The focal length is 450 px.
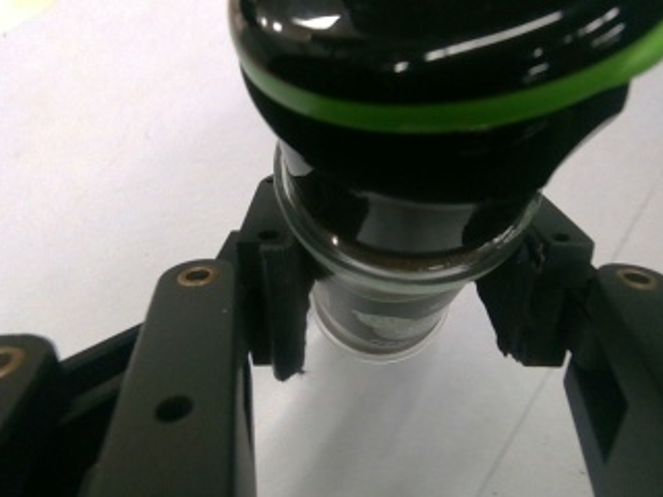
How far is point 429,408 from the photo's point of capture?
15.4 centimetres

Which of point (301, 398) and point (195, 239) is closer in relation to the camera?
point (301, 398)

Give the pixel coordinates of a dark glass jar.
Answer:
[411,257]

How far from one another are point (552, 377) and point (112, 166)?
0.195 m

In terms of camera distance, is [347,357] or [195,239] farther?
[195,239]

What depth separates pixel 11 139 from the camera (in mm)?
203

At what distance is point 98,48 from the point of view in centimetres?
22.5

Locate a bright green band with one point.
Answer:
[463,110]

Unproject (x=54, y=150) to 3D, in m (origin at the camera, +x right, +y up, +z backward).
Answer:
(-0.119, 0.043, -0.200)

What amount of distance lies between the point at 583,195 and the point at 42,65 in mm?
257

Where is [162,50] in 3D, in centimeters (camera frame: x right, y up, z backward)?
(-8.2, 9.7, -22.5)

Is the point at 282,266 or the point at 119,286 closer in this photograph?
the point at 282,266

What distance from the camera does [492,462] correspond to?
0.147 m

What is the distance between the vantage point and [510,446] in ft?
0.487

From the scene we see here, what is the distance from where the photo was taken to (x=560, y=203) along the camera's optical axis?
0.612 ft

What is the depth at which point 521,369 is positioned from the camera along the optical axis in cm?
15.9

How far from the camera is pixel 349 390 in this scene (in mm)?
158

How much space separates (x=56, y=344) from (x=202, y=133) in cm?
10.2

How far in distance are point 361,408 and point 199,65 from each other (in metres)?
0.175
